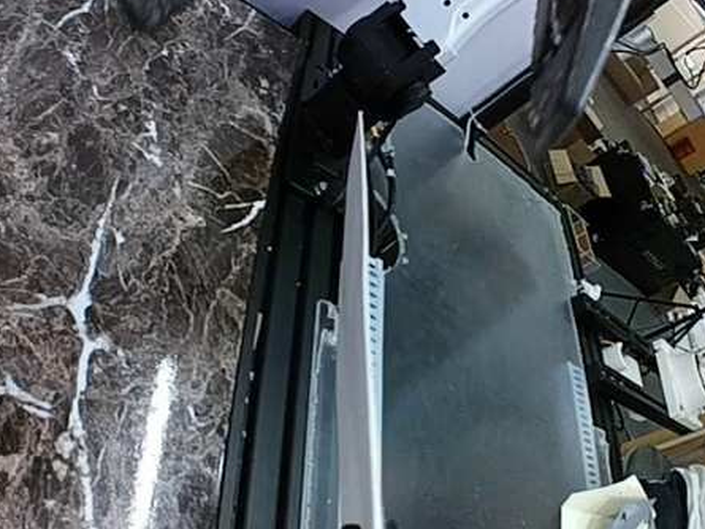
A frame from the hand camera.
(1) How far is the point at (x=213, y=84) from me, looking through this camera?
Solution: approx. 46.1 cm
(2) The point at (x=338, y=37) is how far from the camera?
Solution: approx. 66.2 cm
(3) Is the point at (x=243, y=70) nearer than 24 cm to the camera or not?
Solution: no
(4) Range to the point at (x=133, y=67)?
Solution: approx. 40.7 cm
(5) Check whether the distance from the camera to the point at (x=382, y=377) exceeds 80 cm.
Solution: no
